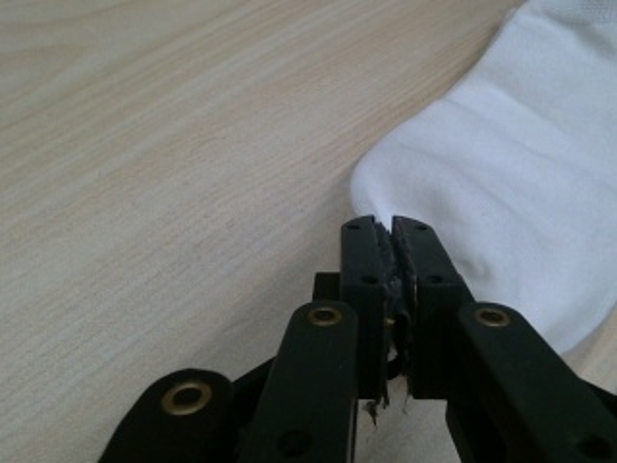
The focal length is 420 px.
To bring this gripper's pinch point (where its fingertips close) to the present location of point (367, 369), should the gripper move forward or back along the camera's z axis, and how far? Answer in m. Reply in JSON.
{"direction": "back", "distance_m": 0.036}

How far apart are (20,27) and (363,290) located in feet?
0.521

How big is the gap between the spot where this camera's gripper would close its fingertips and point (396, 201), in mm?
17

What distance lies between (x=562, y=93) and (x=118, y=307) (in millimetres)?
171

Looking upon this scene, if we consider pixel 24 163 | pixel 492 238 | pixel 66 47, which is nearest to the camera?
pixel 492 238

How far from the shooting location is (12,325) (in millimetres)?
111

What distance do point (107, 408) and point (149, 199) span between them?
0.058 meters

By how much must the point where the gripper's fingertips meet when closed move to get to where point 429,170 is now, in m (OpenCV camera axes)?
(0.015, -0.025, 0.007)

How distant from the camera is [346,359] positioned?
0.196 ft

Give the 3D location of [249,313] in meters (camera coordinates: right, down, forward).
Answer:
(-0.016, 0.022, 0.117)

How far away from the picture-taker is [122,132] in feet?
0.458

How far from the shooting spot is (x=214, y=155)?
0.139 m

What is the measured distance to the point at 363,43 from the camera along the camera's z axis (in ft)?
0.553

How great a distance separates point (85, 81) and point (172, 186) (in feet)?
0.169

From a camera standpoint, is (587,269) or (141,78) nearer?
(587,269)

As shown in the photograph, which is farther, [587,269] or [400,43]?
[400,43]

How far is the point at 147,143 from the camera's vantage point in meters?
0.138

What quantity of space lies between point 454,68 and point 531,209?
0.076m

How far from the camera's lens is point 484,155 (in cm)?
13.3

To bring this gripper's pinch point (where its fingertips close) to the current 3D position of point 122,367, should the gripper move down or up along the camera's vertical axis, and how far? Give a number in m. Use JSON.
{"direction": "down", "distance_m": 0.026}

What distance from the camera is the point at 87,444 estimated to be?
10.1cm

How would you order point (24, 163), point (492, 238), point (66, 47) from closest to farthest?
1. point (492, 238)
2. point (24, 163)
3. point (66, 47)

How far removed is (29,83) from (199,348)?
106 mm

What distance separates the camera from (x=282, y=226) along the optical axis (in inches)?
5.08

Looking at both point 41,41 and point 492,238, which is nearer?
point 492,238

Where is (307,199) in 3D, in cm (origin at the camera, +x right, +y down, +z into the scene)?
(0.0, -1.0, 13.4)

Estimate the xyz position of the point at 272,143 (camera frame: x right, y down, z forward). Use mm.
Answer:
(-12, -30, 143)
